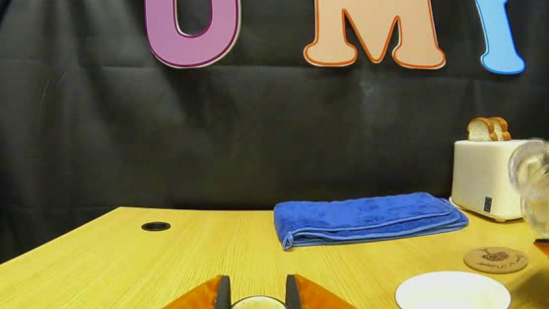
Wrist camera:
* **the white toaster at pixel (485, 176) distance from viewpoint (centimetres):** 47
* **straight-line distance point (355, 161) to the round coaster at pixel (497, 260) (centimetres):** 39
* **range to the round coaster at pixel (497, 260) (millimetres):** 289
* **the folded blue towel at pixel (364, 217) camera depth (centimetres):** 51
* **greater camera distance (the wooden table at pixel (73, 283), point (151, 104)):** point (151, 104)
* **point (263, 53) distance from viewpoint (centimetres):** 61
